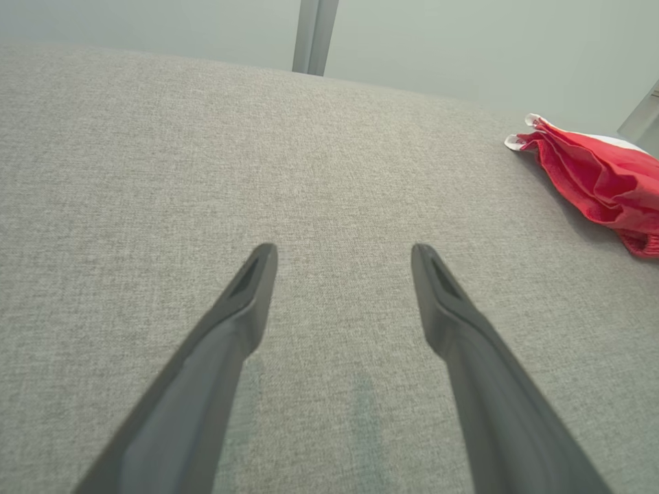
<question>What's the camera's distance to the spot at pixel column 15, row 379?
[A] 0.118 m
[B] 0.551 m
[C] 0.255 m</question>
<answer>A</answer>
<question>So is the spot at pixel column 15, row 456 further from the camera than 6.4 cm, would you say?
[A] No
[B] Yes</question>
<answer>B</answer>
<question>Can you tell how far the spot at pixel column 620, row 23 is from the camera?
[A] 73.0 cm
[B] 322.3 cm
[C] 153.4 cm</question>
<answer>A</answer>
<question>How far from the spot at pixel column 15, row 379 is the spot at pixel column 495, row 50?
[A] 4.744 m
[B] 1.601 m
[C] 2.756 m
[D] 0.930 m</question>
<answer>D</answer>
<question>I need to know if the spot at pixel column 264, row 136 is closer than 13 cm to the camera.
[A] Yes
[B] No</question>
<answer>B</answer>
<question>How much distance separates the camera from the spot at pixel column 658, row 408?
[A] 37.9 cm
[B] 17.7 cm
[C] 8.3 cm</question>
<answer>B</answer>
